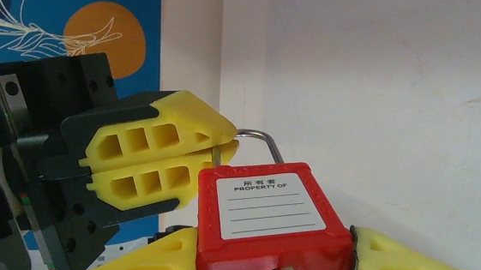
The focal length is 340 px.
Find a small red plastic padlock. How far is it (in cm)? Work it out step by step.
Pixel: (267, 219)
Opposite edges: (198, 229), (335, 214)
Span in pixels = √((335 − 198)² + (229 − 214)²) = 138 px
True span ≈ 3.5 cm
Depth = focal length × true span / span in pixels = 340 × 3.5 / 138 = 8.6 cm
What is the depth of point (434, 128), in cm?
19.5
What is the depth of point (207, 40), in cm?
77.2
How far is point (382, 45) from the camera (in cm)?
23.8
